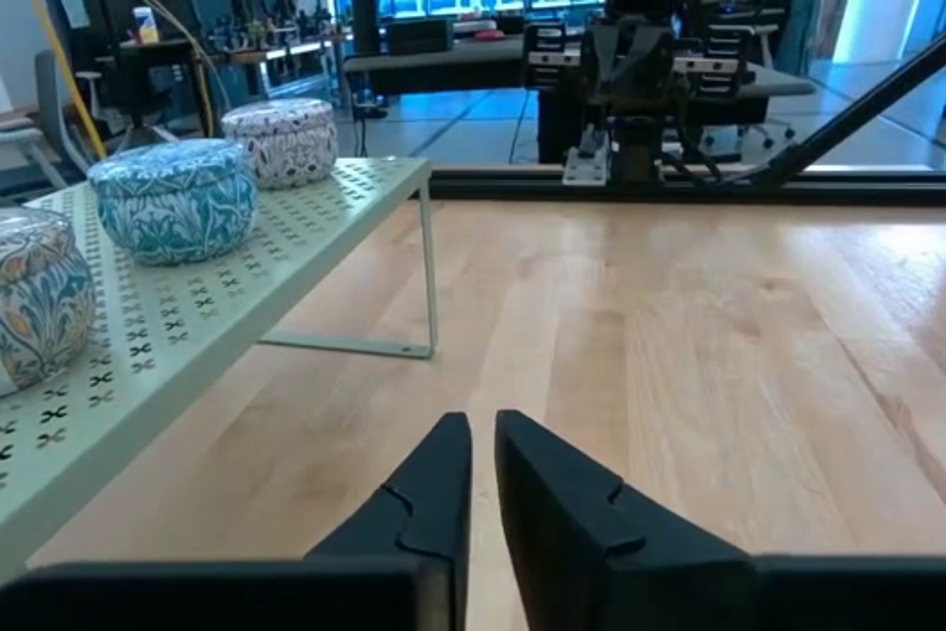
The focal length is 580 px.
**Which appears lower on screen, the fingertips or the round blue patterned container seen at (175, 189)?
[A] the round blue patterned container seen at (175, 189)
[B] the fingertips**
B

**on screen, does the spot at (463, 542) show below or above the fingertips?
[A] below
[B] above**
A

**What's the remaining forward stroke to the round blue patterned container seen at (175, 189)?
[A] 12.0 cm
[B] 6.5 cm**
A

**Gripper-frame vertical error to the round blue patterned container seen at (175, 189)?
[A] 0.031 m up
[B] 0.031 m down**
A

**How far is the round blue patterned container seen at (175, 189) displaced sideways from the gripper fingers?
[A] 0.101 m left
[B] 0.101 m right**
A

